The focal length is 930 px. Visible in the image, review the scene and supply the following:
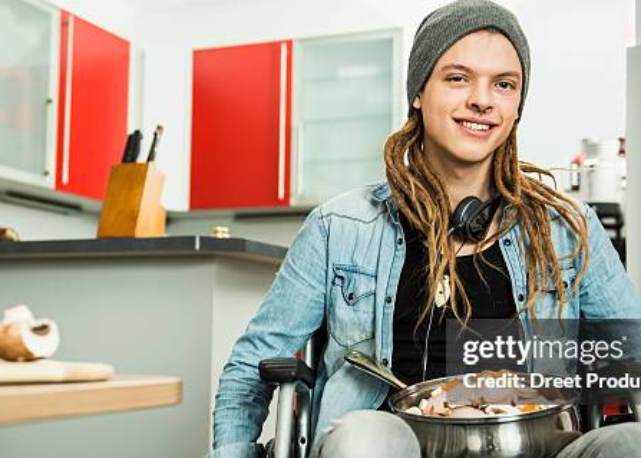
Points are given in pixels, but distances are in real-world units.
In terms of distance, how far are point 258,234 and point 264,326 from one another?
3629 millimetres

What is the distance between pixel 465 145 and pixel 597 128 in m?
3.03

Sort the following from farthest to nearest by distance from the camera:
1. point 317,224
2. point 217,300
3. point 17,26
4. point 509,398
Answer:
point 17,26 → point 217,300 → point 317,224 → point 509,398

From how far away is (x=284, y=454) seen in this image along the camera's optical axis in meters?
1.15

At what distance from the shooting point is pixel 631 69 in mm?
2035

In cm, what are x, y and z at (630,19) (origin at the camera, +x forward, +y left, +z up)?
(431, -144, 97)

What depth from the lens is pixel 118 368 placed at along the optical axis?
2.56 metres

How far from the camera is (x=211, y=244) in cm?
237

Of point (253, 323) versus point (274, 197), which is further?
point (274, 197)

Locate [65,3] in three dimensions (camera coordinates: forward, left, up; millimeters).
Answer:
(4579, 1221, 1078)

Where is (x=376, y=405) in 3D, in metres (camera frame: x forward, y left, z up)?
(1.35, -0.08, -0.26)

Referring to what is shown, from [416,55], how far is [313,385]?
1.79 ft

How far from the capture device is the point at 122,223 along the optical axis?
2.77 metres

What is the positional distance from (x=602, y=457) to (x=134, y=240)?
162 cm

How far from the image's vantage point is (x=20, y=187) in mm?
4279

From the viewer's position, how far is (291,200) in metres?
4.69

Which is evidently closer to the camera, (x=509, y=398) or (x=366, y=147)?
(x=509, y=398)

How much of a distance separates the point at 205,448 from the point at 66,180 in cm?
230

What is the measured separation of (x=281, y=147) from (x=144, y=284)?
2255mm

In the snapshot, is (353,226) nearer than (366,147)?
Yes

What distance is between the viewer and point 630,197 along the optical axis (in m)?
2.03

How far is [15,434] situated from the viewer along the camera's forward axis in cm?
271

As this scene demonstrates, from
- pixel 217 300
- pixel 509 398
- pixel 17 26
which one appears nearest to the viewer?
pixel 509 398
